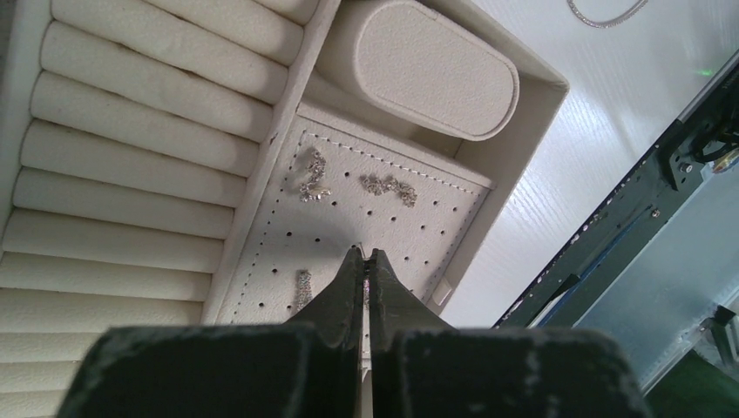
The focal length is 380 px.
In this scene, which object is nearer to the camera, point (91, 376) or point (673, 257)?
point (91, 376)

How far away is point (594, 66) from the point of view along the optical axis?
274 millimetres

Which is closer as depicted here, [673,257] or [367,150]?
[367,150]

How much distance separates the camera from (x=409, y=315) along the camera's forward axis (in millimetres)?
82

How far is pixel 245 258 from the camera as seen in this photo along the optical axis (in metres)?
0.137

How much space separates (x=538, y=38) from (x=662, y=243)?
13.89 inches

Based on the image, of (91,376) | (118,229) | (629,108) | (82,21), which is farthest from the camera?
(629,108)

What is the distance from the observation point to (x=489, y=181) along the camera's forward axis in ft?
0.547

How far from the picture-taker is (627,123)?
322 millimetres

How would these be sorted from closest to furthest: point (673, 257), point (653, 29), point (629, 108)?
point (653, 29), point (629, 108), point (673, 257)

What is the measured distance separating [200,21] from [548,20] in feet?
0.723

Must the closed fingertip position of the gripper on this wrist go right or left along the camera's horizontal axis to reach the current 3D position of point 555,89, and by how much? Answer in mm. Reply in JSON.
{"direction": "right", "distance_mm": 78}

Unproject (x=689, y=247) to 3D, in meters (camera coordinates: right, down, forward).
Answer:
(0.418, 0.049, 0.487)

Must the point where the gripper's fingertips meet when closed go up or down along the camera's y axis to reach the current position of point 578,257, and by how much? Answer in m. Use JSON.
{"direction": "down", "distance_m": 0.030}

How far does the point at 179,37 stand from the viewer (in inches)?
4.10

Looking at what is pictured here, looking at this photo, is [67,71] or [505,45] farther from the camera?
[505,45]

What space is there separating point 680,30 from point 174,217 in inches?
15.22

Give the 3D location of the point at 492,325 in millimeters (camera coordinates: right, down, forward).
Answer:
(120, 114, 369)

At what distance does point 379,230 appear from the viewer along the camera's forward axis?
0.514 feet

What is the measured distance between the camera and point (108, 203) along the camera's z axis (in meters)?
0.115

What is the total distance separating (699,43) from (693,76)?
0.029m

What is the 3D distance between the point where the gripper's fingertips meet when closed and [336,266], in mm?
15

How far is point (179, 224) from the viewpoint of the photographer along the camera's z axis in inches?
5.00

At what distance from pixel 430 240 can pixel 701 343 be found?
33.53 inches

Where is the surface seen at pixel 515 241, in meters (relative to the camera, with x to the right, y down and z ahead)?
(0.126, 0.027, 0.326)

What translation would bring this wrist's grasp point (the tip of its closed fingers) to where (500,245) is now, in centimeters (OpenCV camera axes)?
(11.2, 1.2, 16.9)

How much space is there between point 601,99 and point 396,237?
9.35 inches
